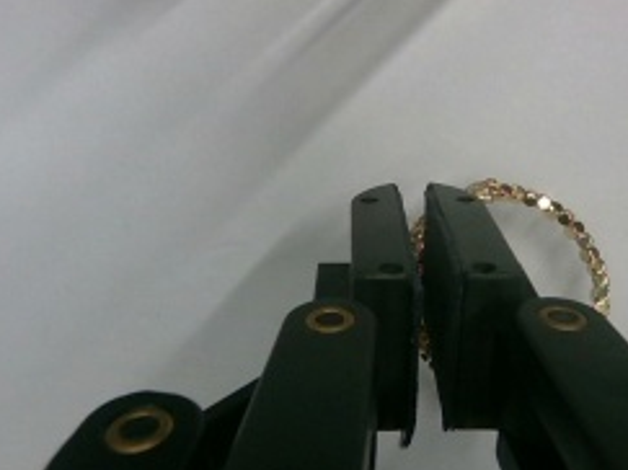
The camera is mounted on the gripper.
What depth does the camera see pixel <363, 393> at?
6.4 cm

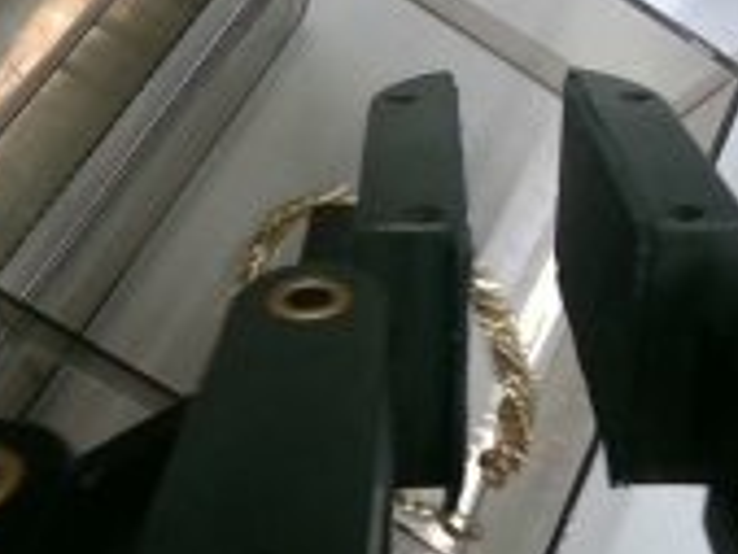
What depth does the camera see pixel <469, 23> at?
14.4 cm

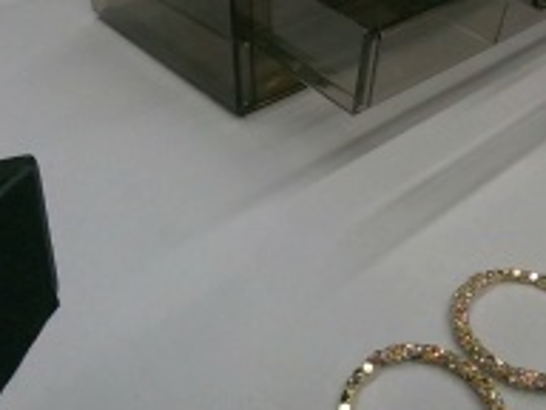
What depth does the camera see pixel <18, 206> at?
8.0 cm

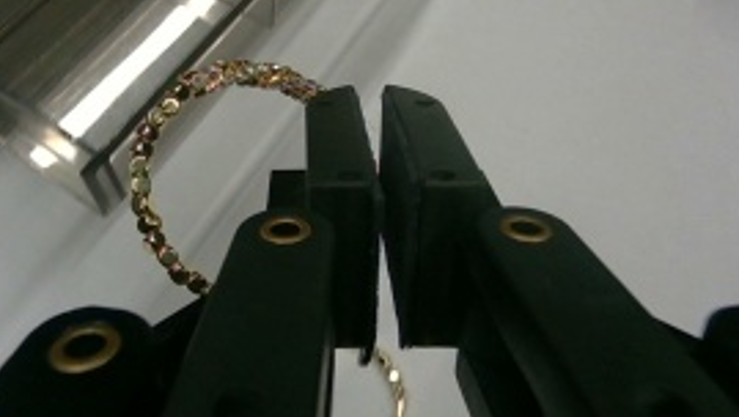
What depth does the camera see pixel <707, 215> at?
22.5 cm

